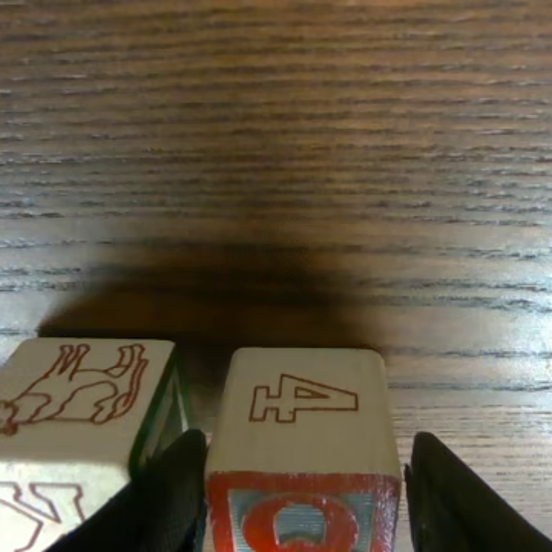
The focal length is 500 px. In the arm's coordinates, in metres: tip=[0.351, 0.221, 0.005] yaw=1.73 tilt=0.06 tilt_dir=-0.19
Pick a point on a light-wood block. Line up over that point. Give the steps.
Light-wood block: at (302, 466)
Where the gripper would land: (307, 403)
Error right in the image ≈ 0.000 m
Error up in the image ≈ 0.016 m (as if seen from straight overhead; perspective puts the point's pixel below the landing spot)
Image right, in the arm's axes = (cos(yaw), sin(yaw)) = (cos(1.73), sin(1.73)) = (-0.159, 0.987)
Image up, in the arm's axes = (-sin(yaw), cos(yaw)) = (-0.987, -0.159)
Move = error right * image right + error up * image up = 0.000 * (-0.159, 0.987) + 0.016 * (-0.987, -0.159) = (-0.016, -0.003) m
Target = tip + move = (0.351, 0.221) + (-0.016, -0.003) = (0.335, 0.218) m
Length of the move = sqrt((-0.016)^2 + (-0.003)^2) = 0.016 m
Lined up already (within 0.02 m)? 0.016 < 0.02, so yes
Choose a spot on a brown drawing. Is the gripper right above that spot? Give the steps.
Brown drawing: at (77, 393)
Where the gripper would land: (307, 403)
Error right in the image ≈ -0.040 m
Error up in the image ≈ 0.018 m
Image right, in the arm's axes = (cos(yaw), sin(yaw)) = (cos(1.73), sin(1.73)) = (-0.159, 0.987)
Image up, in the arm's axes = (-sin(yaw), cos(yaw)) = (-0.987, -0.159)
Move = error right * image right + error up * image up = -0.040 * (-0.159, 0.987) + 0.018 * (-0.987, -0.159) = (-0.011, -0.042) m
Target = tip + move = (0.351, 0.221) + (-0.011, -0.042) = (0.340, 0.179) m
Length of the move = sqrt((-0.011)^2 + (-0.042)^2) = 0.043 m
Lined up (within 0.02 m)? 0.043 >= 0.02, so no
